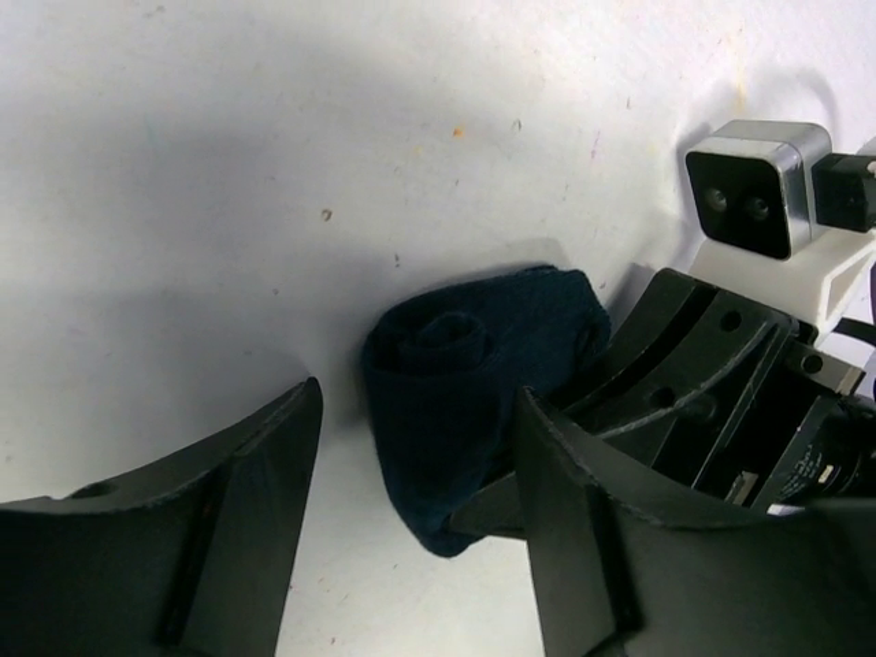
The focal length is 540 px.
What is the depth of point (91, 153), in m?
0.101
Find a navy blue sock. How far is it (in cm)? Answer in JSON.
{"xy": [448, 356], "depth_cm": 14.6}
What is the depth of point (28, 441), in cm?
11.5
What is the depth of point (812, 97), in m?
0.249
